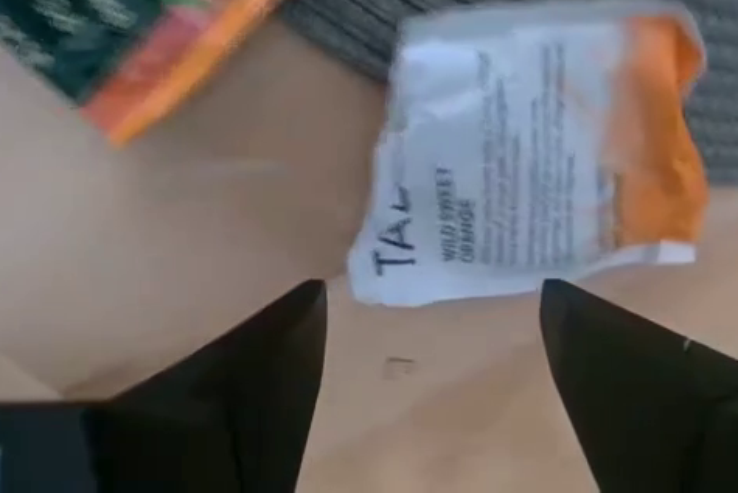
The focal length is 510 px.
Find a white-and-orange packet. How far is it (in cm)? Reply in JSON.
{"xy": [535, 143], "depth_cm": 10.3}
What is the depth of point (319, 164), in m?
0.11
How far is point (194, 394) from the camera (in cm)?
6.1
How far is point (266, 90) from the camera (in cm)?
10.0
